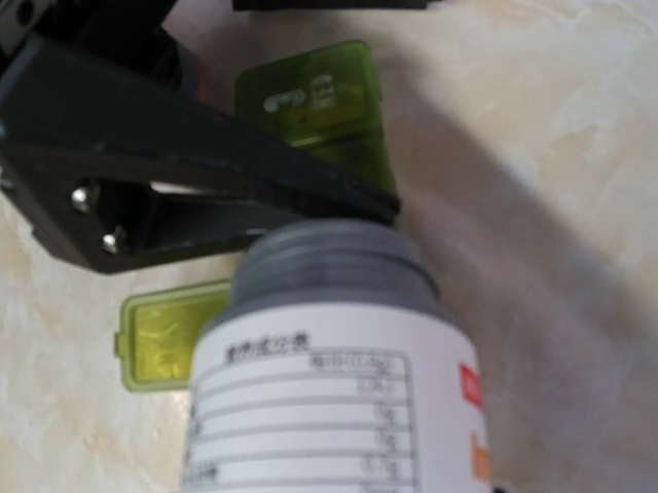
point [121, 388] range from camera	167 millimetres.
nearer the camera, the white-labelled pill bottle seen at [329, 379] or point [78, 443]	The white-labelled pill bottle seen at [329, 379].
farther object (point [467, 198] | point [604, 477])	Point [467, 198].
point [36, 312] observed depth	187 millimetres.
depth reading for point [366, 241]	89 millimetres.
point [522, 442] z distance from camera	124 millimetres.
